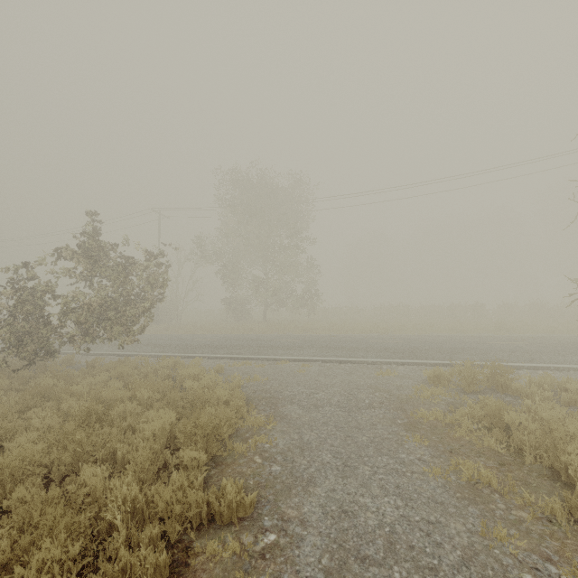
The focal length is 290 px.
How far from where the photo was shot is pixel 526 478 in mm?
4156

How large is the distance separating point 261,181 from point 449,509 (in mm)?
26400

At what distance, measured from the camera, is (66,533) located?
2.84 m

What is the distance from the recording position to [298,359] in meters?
11.3

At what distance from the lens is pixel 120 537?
3340 millimetres

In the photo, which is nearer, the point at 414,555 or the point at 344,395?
the point at 414,555

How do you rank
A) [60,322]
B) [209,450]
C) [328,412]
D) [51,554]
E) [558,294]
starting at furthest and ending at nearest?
1. [558,294]
2. [60,322]
3. [328,412]
4. [209,450]
5. [51,554]

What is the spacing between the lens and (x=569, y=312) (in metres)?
23.5

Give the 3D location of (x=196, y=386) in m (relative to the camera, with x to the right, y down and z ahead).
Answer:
(-2.38, 2.50, 7.44)

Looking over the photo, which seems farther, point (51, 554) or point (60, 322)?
point (60, 322)

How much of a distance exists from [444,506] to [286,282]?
24.8 metres

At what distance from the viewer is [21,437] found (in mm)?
5133

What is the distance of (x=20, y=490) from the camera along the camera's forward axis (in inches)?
143

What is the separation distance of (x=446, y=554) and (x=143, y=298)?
1220 centimetres

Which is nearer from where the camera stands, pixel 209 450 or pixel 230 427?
pixel 209 450

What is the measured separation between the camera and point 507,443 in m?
5.11

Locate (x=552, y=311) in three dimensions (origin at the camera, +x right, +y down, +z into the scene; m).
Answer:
(20.71, 1.74, 22.73)

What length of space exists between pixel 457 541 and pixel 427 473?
48.4 inches

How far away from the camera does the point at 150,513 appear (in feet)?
11.6

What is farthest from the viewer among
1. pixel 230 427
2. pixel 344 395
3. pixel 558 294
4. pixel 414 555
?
pixel 558 294

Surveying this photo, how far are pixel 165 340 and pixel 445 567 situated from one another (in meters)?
17.0

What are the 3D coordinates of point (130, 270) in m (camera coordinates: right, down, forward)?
(-6.96, -0.81, 12.70)

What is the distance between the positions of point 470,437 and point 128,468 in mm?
5776
